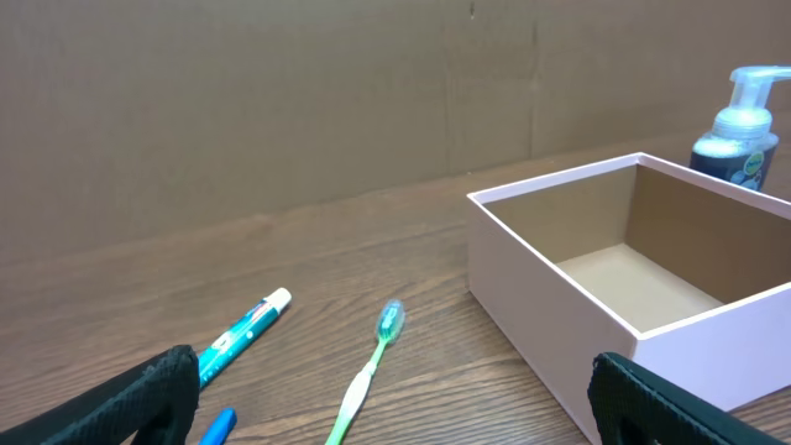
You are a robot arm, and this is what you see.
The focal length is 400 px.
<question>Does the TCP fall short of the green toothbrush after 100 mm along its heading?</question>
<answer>yes</answer>
